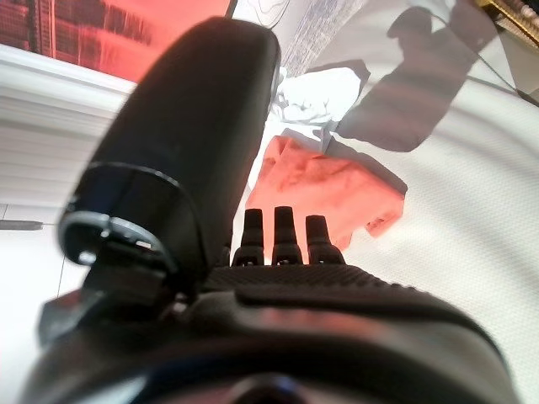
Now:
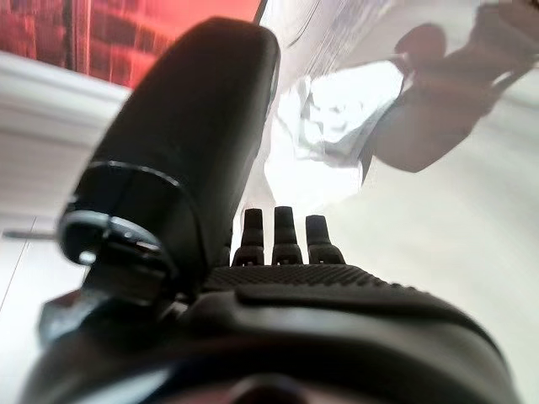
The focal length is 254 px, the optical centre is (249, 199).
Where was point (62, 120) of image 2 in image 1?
[27, 105]
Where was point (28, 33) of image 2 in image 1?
out of view
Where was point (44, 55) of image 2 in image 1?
[5, 38]
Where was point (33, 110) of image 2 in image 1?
out of view
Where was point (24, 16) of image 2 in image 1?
out of view
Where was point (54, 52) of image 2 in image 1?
[16, 34]
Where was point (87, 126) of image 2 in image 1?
[54, 111]
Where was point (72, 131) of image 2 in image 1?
[39, 117]
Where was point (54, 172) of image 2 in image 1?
[20, 160]
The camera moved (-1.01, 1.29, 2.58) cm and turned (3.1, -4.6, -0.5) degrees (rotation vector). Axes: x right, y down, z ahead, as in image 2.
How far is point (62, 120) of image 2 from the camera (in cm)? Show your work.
In image 1: (27, 105)
Lens distortion: small
With the camera's turn undone = (27, 105) rotated by (-3.1, 4.6, 0.5) degrees = (65, 124)
Shift in y = 124 - 120 = 4 px, too small to triangulate
Depth by eye ≈ 153.7 cm
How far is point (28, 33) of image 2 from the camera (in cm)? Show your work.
In image 1: out of view, so can't triangulate
Depth by eye ≈ 120.8 cm
